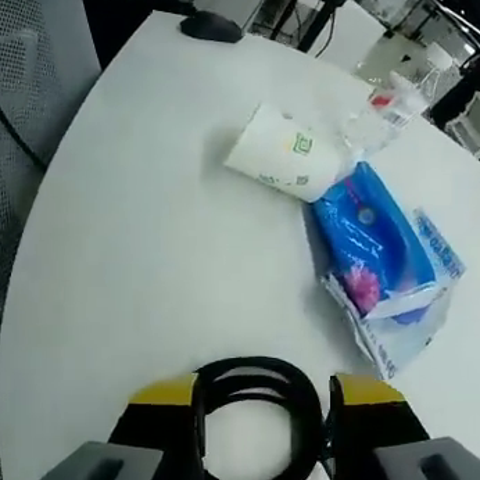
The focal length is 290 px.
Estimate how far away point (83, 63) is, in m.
0.209
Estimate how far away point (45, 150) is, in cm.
19.0
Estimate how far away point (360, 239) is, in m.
0.239
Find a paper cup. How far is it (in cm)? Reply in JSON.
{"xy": [278, 153], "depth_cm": 20.8}
